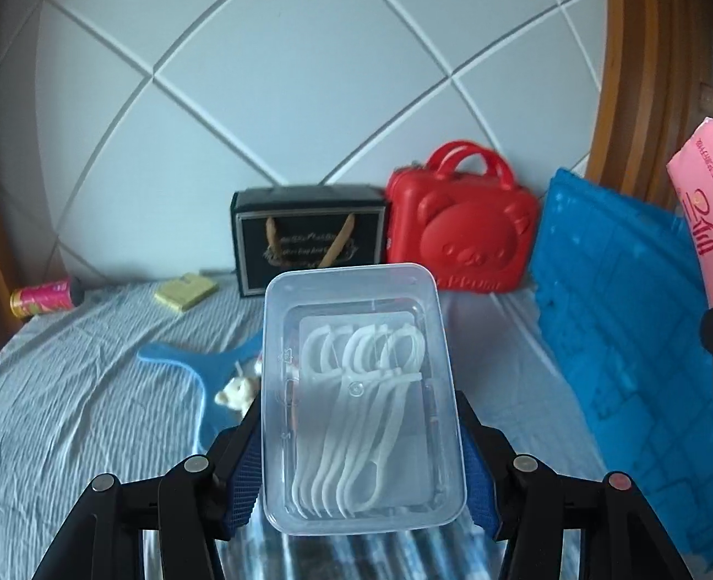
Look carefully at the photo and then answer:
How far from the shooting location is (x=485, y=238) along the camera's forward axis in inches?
22.40

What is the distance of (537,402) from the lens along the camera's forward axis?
1.414ft

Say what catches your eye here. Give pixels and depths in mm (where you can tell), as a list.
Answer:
- clear box (363, 400)
- bed (65, 400)
- small white plush (237, 394): 382 mm

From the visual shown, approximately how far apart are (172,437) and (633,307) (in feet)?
1.850

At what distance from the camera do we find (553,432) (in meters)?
0.384

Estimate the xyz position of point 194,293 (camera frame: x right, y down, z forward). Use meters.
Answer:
(-0.310, 0.005, 0.597)

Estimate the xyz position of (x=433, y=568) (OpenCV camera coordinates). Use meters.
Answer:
(0.074, 0.269, 0.241)

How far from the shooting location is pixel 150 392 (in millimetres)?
403

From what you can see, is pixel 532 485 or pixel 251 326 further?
pixel 251 326

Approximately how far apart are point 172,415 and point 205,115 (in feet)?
1.673

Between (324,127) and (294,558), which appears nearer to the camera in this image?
(294,558)

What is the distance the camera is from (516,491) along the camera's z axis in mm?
64

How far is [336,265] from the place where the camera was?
61.9cm

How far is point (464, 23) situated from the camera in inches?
20.48

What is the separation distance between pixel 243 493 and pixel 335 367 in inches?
2.37

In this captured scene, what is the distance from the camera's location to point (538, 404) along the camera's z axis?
42.7 cm

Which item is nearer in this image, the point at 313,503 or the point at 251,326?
the point at 313,503

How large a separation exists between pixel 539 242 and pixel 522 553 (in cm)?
56.9
